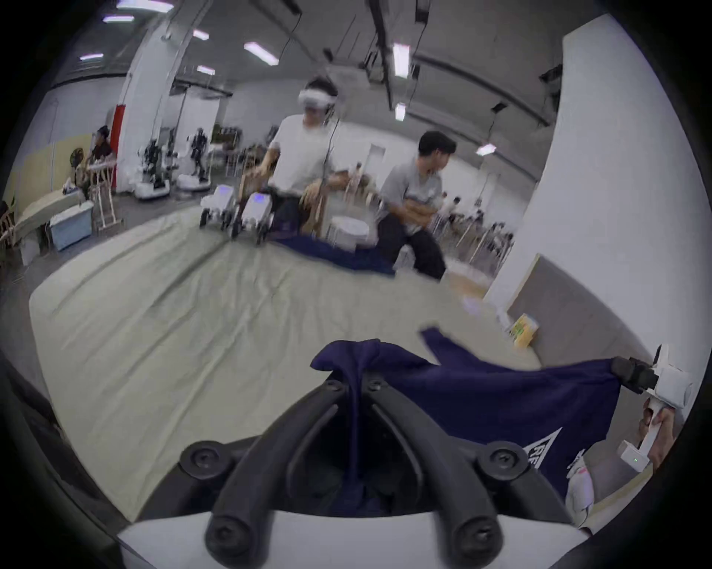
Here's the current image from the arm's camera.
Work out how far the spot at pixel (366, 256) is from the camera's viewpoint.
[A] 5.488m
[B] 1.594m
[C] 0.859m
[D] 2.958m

C

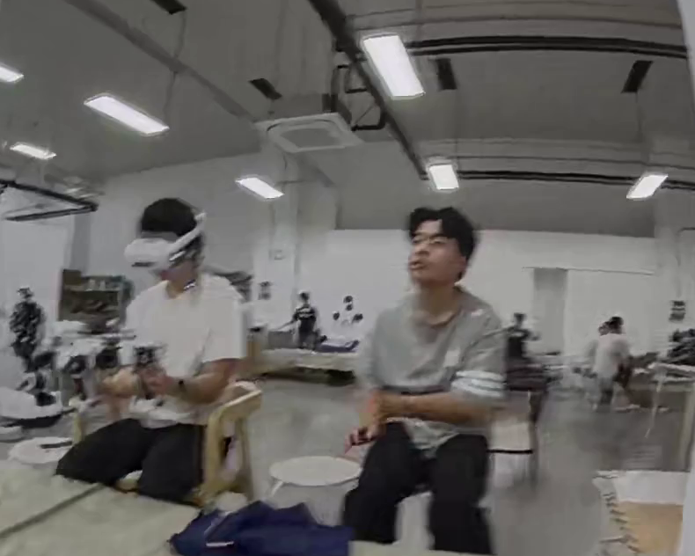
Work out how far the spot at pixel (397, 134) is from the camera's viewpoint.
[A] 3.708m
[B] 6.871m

B

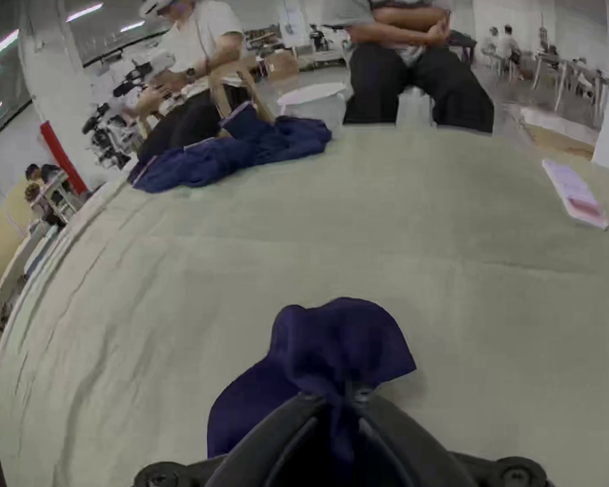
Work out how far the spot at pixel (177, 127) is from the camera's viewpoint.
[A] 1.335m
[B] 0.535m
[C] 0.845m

C

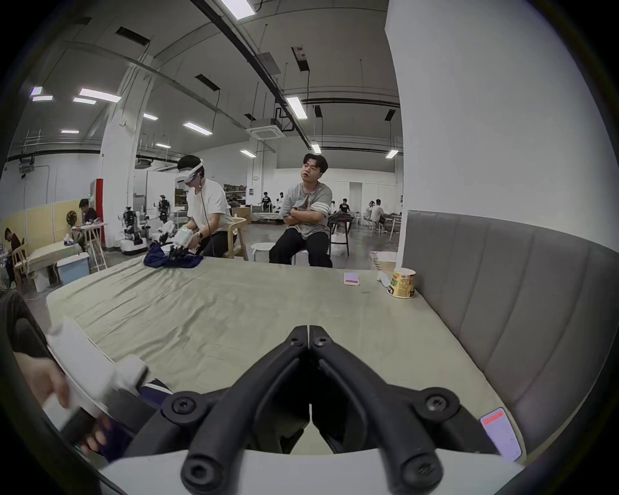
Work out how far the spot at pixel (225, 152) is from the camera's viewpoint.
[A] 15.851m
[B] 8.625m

B

